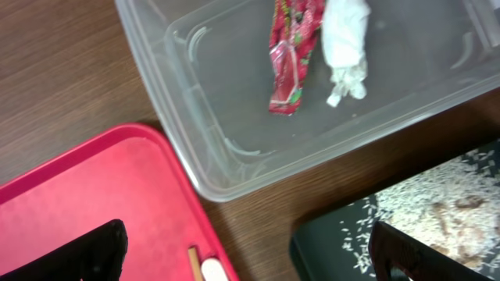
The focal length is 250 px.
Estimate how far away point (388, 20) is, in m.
0.27
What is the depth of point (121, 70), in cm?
27.8
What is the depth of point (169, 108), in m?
0.17
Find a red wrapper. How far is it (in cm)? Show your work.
Position in the image: (298, 16)
Edge pixels: (269, 52), (310, 58)
Apparent size = √((310 - 269)² + (58 - 52)²) = 41 px
Physical size ≈ 4.0 cm
Depth = focal length · physical size / apparent size = 250 · 4.0 / 41 = 24.4 cm
